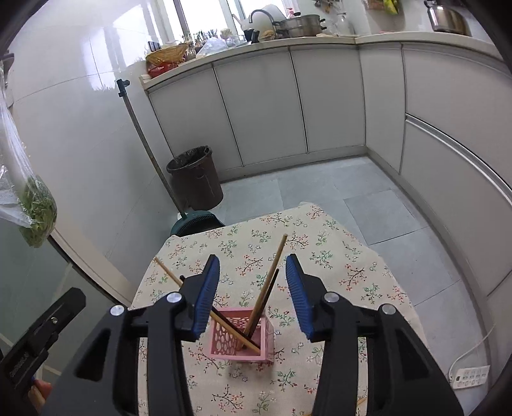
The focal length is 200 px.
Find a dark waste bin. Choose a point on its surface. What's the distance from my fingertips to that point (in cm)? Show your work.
Where the fingertips would meet: pixel (254, 266), depth ~ 12.9 cm
Dark waste bin: pixel (192, 169), depth ~ 90.7 cm
Ahead = object depth - fingertip depth = 90.7 - 12.9 = 77.8 cm
Right of the fingertips ~ -28.9 cm
Down from the fingertips ~ -23.9 cm
Total distance = sqrt(ahead**2 + right**2 + down**2) = sqrt(77.8**2 + (-28.9)**2 + (-23.9)**2) = 86.4 cm
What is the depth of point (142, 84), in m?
0.800
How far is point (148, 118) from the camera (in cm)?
87.4
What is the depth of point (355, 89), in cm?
85.6
